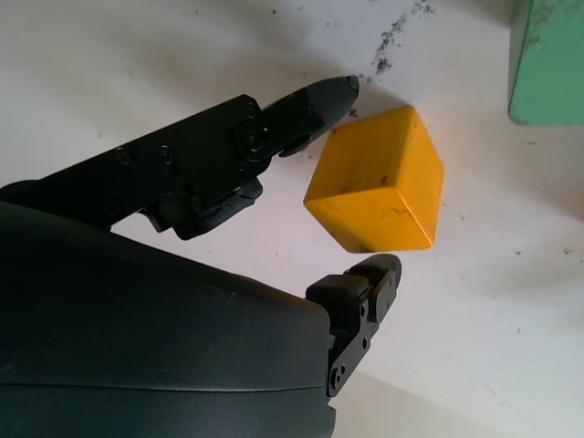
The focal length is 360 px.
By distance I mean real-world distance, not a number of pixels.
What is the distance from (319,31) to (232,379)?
136 mm

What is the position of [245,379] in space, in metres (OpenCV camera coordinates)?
(-0.011, 0.031, 0.070)

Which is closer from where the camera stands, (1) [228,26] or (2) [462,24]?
(2) [462,24]

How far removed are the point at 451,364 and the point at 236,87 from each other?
0.433 metres

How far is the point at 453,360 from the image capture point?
442mm

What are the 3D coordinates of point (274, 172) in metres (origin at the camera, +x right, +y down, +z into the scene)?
(-0.017, -0.032, 0.236)

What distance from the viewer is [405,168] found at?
0.141 metres

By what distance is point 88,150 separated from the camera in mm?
304

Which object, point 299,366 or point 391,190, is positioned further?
point 391,190

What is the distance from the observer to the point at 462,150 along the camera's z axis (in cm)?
17.2

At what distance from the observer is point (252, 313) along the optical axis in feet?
0.235

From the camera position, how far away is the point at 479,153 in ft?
0.560

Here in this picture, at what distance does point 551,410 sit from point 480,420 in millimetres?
260

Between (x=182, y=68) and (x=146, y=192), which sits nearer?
(x=146, y=192)

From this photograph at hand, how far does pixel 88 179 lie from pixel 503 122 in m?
0.157

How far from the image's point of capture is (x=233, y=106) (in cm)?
8.9

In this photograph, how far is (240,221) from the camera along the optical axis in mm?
310

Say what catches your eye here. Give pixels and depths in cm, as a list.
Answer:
- yellow block [379,183]: 14.0 cm
